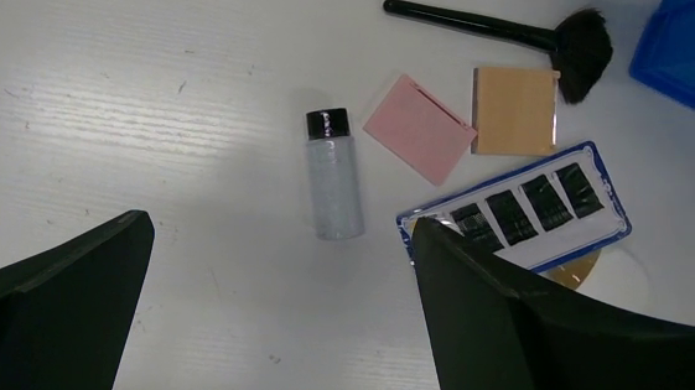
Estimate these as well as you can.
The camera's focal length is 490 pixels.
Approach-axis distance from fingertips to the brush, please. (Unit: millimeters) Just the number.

236

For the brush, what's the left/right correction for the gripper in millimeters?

right 224

